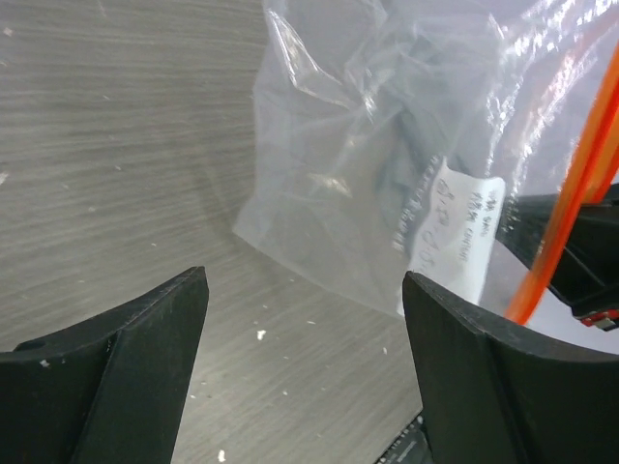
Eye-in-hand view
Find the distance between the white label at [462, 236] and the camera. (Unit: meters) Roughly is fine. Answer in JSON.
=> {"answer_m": 0.22}
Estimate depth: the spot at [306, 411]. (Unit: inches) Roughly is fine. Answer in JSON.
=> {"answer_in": 15}
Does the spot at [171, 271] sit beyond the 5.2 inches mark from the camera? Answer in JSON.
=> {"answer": true}
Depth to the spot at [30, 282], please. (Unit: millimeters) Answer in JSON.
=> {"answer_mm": 260}
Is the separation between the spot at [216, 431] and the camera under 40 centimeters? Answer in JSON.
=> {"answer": true}
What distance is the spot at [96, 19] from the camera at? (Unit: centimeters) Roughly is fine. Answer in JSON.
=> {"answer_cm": 33}
